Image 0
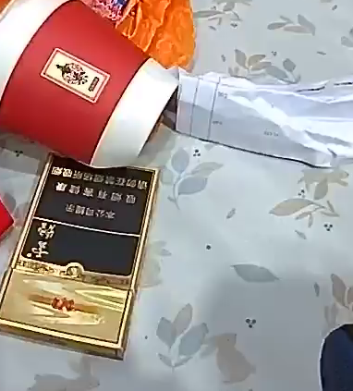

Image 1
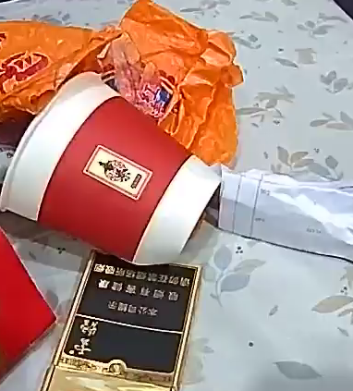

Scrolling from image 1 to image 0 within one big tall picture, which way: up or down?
down
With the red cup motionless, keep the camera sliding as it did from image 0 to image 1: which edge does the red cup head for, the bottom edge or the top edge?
the bottom edge
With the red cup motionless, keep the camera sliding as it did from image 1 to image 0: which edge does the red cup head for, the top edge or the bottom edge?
the top edge
